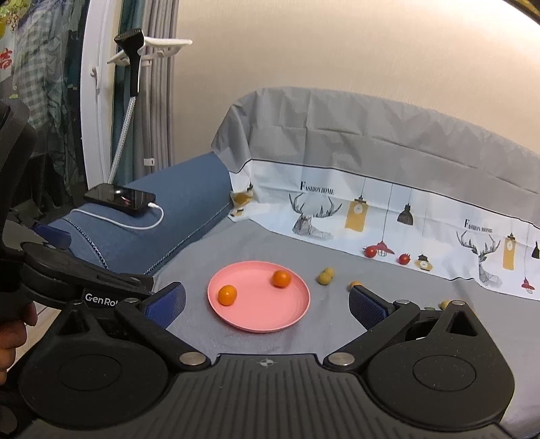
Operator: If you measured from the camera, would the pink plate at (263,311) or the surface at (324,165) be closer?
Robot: The pink plate at (263,311) is closer to the camera.
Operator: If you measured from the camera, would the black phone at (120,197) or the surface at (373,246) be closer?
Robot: The black phone at (120,197) is closer to the camera.
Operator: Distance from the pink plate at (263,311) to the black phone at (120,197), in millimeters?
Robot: approx 371 millimeters
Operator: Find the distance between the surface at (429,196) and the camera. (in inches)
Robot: It's roughly 28.2 inches from the lens.
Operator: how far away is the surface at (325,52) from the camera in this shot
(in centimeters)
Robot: 80.0 centimeters, roughly.
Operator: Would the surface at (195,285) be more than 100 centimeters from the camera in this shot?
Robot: Nope.
